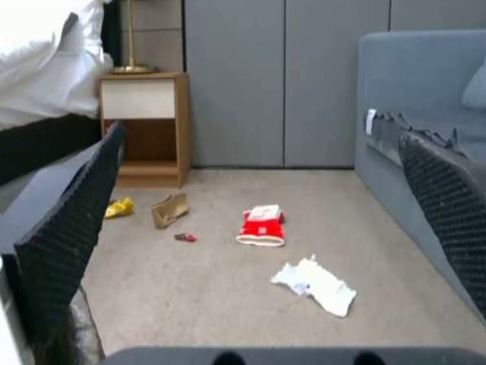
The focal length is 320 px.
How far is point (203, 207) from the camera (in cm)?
135.3
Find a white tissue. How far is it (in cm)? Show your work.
Pixel: (308, 278)
Opposite edges: (285, 265), (352, 300)
Size in the image = sqrt((352 - 285)^2 + (300 - 265)^2) = 76 px
Real size ≈ 20.3 cm
Depth = focal length * real size / size in the image = 320 * 20.3 / 76 = 85.5 cm
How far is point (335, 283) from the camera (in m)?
0.840
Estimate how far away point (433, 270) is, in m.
0.901
